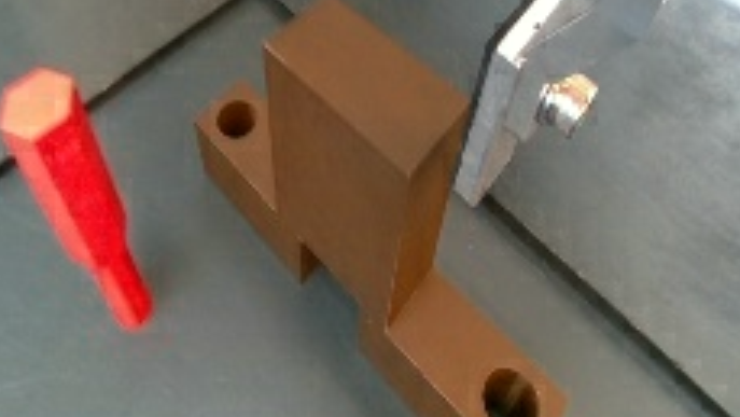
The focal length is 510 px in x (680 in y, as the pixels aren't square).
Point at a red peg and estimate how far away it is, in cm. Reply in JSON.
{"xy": [43, 117], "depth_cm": 14.8}
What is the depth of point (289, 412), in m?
0.206
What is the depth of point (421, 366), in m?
0.185
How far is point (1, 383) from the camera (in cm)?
21.0
